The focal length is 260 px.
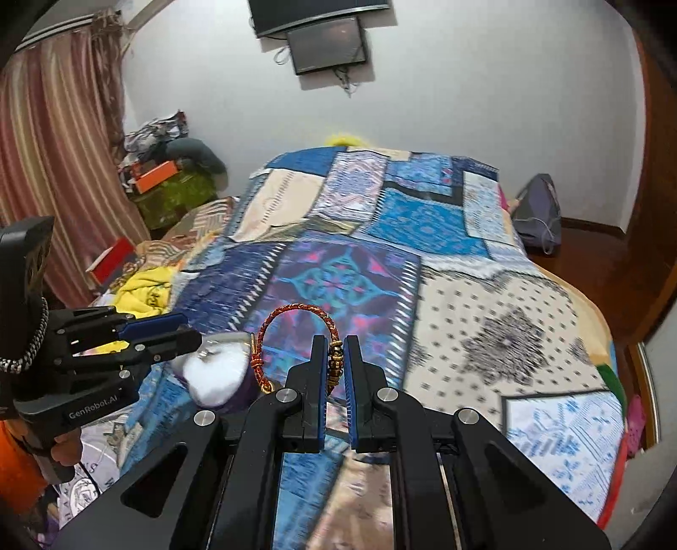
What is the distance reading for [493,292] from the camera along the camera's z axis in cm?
28.2

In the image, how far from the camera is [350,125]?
1.290 metres

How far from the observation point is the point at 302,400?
7.8 cm

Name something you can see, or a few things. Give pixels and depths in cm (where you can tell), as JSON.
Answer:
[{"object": "red-and-gold braided bracelet", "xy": [295, 315]}, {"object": "dark bag", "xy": [538, 211], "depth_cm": 101.2}, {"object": "box", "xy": [220, 374], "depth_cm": 23.9}, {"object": "striped curtain", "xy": [50, 169]}, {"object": "patchwork quilt", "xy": [423, 220], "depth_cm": 58.7}]

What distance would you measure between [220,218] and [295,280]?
879 millimetres

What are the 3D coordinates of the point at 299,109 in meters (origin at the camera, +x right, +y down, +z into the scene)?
(-0.175, -0.992, 1.283)

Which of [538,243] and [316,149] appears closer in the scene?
[316,149]

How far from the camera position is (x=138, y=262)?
871 mm

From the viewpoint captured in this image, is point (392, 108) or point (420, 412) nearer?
point (420, 412)

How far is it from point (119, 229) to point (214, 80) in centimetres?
122.6

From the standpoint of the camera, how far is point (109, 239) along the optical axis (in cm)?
136.5

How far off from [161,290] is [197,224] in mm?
649

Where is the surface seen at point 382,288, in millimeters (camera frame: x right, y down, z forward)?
(65, 10, 319)

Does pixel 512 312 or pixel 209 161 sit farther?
pixel 209 161

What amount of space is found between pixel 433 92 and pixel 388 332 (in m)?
1.358

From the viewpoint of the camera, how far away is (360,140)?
1.337m

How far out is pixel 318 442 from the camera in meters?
0.065

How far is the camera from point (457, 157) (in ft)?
2.196
